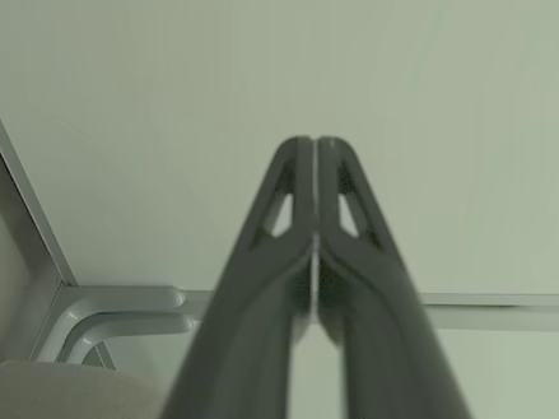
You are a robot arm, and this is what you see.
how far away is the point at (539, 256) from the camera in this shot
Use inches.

30.9 inches

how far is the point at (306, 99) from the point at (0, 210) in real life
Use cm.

47.9 centimeters

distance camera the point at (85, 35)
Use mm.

630 millimeters

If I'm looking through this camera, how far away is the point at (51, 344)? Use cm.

94.4 centimeters

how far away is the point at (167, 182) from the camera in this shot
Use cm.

76.5 centimeters

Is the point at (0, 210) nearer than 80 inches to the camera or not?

Yes

